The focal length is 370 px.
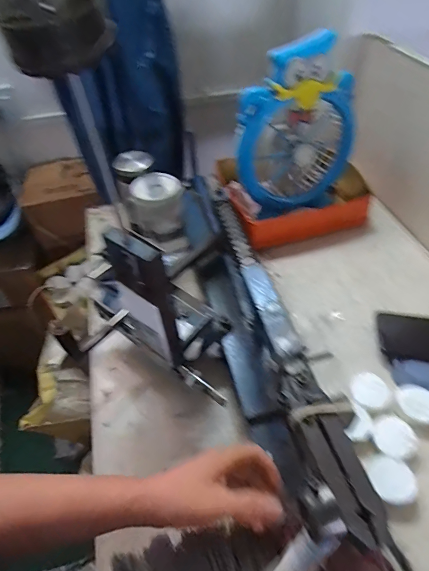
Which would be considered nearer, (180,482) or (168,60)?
(180,482)

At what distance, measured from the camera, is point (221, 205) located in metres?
0.544

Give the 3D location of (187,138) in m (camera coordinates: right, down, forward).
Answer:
(-0.058, -0.320, 0.807)

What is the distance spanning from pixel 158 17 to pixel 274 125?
0.974 ft

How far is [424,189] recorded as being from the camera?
653 millimetres

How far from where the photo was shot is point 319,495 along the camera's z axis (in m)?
0.276

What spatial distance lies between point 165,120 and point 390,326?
0.596 metres

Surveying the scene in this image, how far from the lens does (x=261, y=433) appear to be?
0.435 m

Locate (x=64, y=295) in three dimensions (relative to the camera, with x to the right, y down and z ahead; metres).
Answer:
(-0.397, 0.027, 0.984)

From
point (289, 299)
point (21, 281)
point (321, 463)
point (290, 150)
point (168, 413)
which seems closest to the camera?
point (321, 463)

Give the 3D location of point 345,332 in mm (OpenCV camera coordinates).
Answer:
(203, 74, 574)

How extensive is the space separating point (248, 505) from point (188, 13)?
3.301 ft

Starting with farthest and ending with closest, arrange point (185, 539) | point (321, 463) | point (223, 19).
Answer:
point (223, 19) > point (185, 539) > point (321, 463)

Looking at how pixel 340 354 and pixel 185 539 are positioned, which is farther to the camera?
pixel 340 354

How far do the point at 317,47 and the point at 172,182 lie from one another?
31.4 cm

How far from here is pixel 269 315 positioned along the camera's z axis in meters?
0.398

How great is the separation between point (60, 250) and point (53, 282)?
0.117m

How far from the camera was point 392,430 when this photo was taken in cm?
44.0

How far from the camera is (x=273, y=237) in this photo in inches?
27.30

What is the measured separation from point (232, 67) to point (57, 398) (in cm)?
90.8

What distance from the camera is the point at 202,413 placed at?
0.493 metres

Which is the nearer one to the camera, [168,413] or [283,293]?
[168,413]

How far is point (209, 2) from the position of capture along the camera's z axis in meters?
0.878
